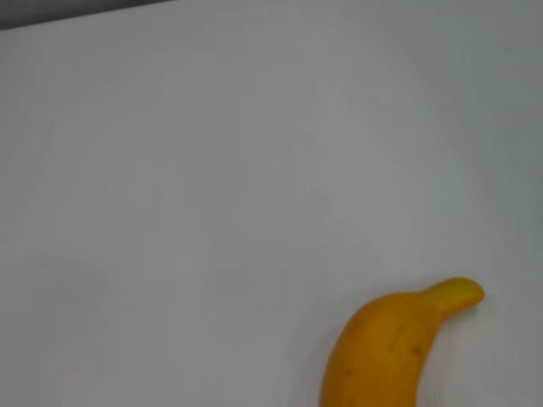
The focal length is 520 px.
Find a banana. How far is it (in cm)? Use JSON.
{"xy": [377, 358], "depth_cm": 20.4}
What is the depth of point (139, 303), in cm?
27.0
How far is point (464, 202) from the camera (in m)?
0.292
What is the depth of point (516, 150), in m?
0.312
